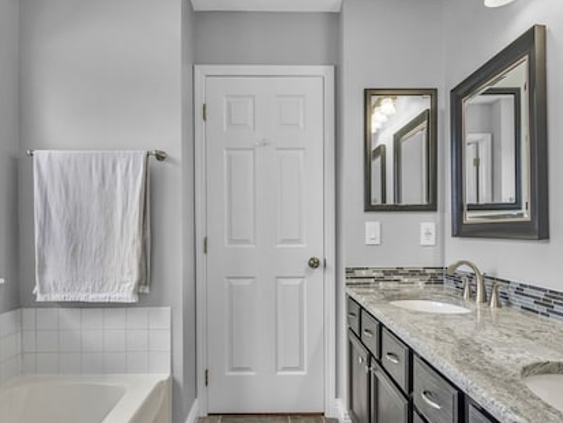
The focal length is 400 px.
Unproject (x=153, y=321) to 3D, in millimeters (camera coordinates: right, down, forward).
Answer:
(-667, 574, 2012)

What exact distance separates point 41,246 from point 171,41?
123 cm

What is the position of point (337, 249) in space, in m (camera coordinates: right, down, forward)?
(0.34, 0.24, 2.42)

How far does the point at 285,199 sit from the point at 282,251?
0.32m

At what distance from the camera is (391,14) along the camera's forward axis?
7.72 ft

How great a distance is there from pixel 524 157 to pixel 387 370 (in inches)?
38.5

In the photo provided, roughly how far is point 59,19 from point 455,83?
209cm

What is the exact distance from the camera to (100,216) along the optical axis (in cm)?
196

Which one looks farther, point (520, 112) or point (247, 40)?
point (247, 40)

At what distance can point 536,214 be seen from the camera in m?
1.47

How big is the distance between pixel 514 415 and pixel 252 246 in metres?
1.87

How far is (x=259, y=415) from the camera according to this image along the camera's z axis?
7.82 ft

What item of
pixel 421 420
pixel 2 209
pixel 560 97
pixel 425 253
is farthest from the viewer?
pixel 425 253

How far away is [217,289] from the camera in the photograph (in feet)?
7.89

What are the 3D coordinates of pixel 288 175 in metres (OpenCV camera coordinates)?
(0.04, -0.22, 2.46)

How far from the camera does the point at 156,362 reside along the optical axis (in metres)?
1.99

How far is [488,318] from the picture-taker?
1.40m

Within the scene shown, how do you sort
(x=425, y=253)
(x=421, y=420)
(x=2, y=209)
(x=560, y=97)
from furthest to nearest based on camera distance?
(x=425, y=253) → (x=2, y=209) → (x=560, y=97) → (x=421, y=420)

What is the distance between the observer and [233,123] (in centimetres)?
248

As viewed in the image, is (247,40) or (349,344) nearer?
(349,344)

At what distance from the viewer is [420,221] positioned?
227 centimetres

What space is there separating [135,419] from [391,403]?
3.26 ft

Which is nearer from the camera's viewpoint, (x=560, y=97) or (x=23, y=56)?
(x=560, y=97)
